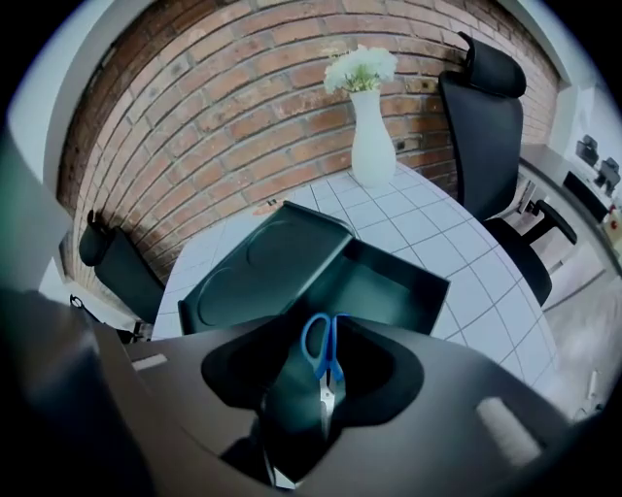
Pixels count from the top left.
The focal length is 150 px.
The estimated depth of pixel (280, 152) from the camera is 34.5 cm.
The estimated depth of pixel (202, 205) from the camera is 40.6 cm.
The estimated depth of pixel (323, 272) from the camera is 14.9 cm.
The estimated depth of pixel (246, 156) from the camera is 33.5 cm.
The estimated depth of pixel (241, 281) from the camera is 17.1 cm.
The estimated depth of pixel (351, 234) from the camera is 16.3 cm.
